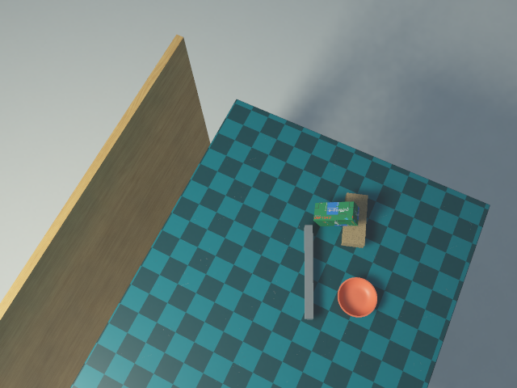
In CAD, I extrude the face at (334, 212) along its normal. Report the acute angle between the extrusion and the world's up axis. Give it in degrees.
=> About 26 deg.
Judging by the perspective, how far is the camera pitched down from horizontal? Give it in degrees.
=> About 70 deg.
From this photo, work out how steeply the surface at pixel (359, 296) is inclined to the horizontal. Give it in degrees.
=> About 0 deg.
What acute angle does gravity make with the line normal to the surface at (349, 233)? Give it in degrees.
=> About 0 deg.
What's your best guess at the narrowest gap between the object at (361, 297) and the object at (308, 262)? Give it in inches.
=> About 2.2 in.
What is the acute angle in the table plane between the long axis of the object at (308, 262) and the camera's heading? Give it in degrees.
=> About 5 deg.
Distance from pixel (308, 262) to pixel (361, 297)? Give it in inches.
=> About 5.8 in.
